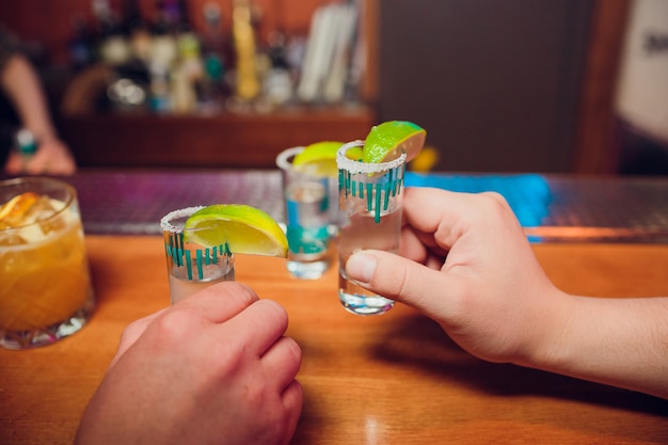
Prompt: Tell me the distance between the lime wedge near 237,229 and the blue drink glass near 305,217.
Options: 5.8 cm | 8.9 cm | 13.6 cm | 3.8 cm
Response: 13.6 cm

Prompt: how long the shot glass near 366,222 is?
Options: 42.4 cm | 9.9 cm | 20.5 cm | 4.8 cm
Response: 9.9 cm

Prompt: Let's figure out how wide the shot glass near 366,222 is.
Options: 3.5 cm | 1.7 cm | 7.3 cm | 0.8 cm
Response: 3.5 cm

Prompt: What's the range from the camera to the shot glass near 366,222?
Options: 48.1 cm | 31.1 cm
Response: 48.1 cm

Prompt: What would you say the width of the lime wedge near 237,229 is?
Options: 1.4 cm | 2.6 cm
Response: 2.6 cm

Prompt: Which is of larger size, the blue drink glass near 305,217 or the lime wedge near 237,229?
Options: the blue drink glass | the lime wedge
Response: the blue drink glass

Prompt: Given the lime wedge near 237,229 and the blue drink glass near 305,217, return the one farther from the camera.
Options: the lime wedge | the blue drink glass
Response: the blue drink glass

